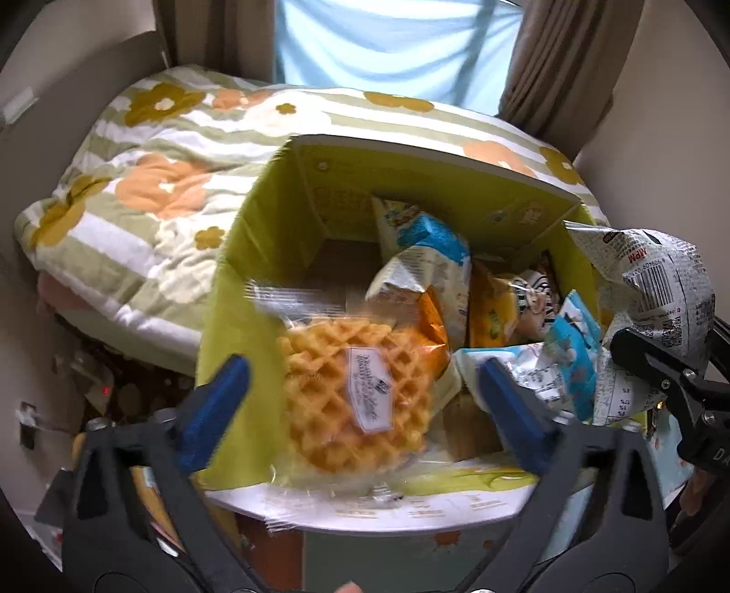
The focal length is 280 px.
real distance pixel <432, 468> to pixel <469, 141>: 37.2 inches
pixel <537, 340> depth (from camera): 8.4 inches
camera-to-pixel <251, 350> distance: 6.1 inches
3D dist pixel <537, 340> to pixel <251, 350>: 9.1 inches
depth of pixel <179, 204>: 20.7 inches
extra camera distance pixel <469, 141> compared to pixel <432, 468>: 25.3 inches
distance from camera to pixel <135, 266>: 16.3 inches
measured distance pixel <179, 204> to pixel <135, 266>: 7.2 inches
